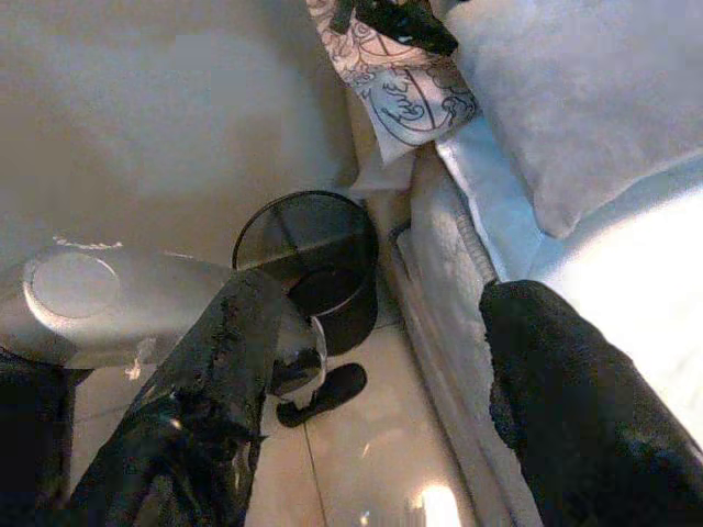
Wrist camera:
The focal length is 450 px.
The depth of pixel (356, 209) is 82.2 centimeters.
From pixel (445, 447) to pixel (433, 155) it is 56.5 centimeters.
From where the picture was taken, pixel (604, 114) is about 23.7 centimeters away.
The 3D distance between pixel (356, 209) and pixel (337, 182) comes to 6.1 centimeters.
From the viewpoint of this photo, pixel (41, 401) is 27.5 centimeters away.
